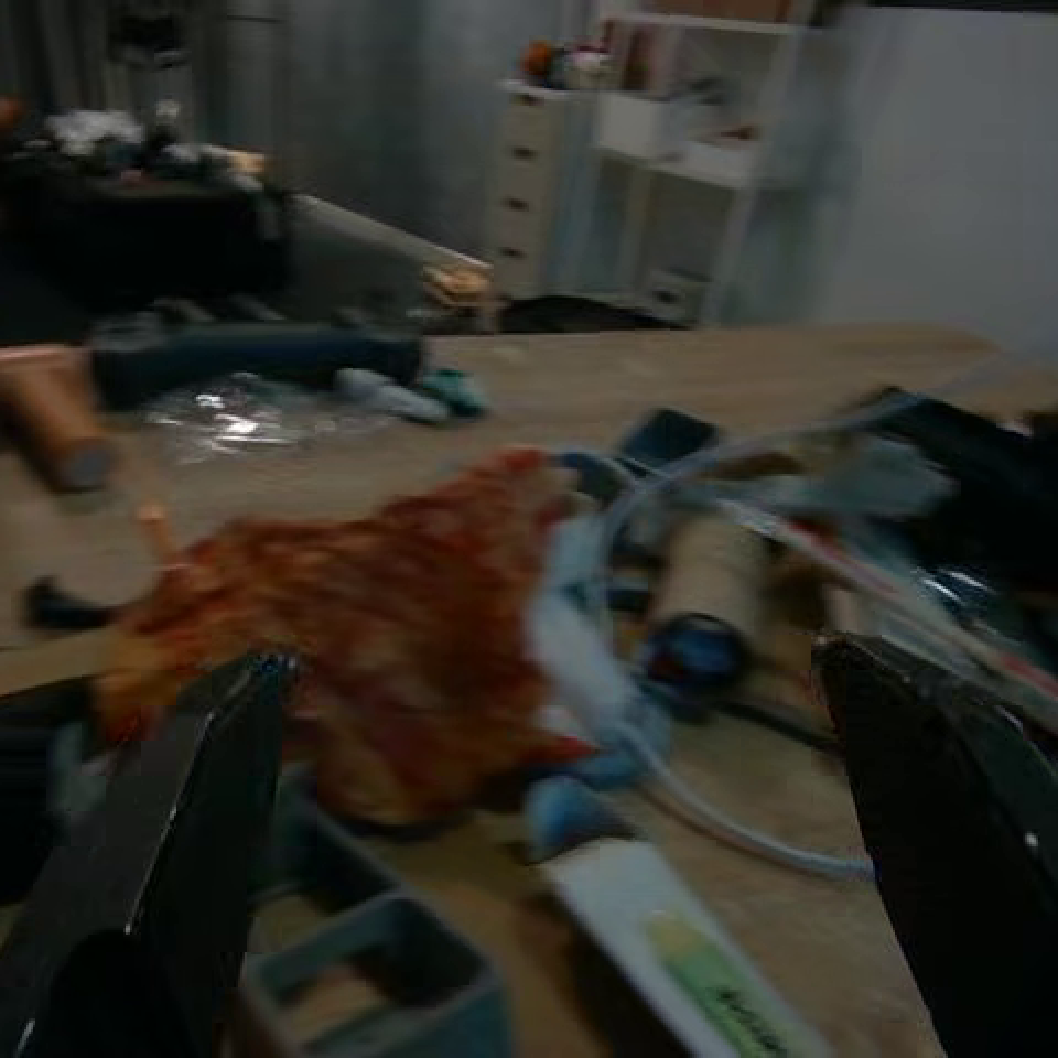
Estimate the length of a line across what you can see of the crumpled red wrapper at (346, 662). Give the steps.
True span ≈ 10.2 cm
Edge pixels: (311, 521), (388, 824)
Apparent span = √((388 - 311)² + (824 - 521)²) = 313 px
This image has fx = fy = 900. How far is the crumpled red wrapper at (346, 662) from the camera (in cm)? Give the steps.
Distance from the camera = focal length × true span / apparent span = 900 × 10.2 / 313 = 29.3 cm
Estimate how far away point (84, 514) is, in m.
0.420
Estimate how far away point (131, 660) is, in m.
0.296
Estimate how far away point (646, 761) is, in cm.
29.6
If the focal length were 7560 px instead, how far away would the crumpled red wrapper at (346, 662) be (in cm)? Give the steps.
Distance from the camera = focal length × true span / apparent span = 7560 × 10.2 / 313 = 246.4 cm
